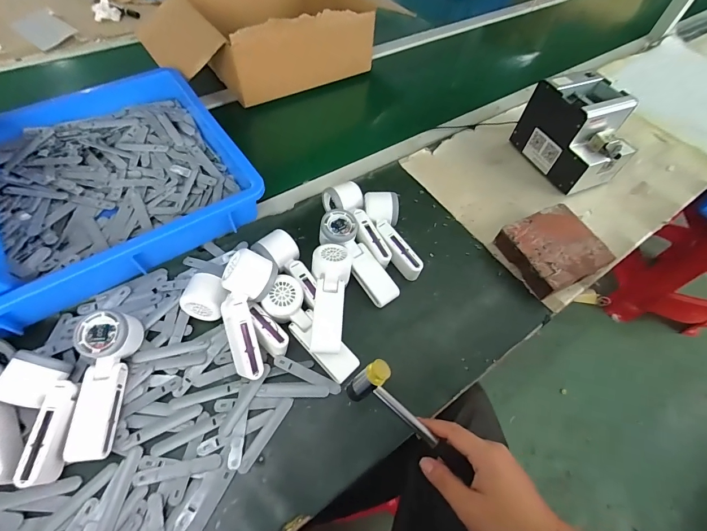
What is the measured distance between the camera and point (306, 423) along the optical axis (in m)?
0.439

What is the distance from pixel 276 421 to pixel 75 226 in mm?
436

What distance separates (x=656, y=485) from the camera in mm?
1033

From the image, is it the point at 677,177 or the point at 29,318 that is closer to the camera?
the point at 29,318

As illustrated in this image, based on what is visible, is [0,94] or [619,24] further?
[619,24]

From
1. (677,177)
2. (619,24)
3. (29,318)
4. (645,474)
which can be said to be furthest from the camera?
(619,24)

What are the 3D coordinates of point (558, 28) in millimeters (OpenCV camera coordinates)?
(921, -1066, 1562)

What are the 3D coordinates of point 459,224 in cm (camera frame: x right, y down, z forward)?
(19.3, -7.5, 63.4)

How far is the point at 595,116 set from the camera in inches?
23.52

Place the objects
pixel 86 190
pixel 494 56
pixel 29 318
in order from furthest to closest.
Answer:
1. pixel 494 56
2. pixel 86 190
3. pixel 29 318

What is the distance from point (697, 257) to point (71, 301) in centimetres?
158.3

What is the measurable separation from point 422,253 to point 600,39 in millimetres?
1627

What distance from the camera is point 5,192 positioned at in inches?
21.20

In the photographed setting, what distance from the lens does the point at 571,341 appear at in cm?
135.5

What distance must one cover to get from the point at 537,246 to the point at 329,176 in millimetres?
386

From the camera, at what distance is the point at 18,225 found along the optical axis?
0.500 metres

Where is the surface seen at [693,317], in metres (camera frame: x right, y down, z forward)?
(1.285, 0.195, 1.310)

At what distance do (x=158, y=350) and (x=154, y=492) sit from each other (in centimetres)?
16.7

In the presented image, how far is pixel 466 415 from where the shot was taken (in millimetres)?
531

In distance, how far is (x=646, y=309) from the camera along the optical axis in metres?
1.300

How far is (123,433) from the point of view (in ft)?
1.365

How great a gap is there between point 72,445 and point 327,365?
0.979 ft
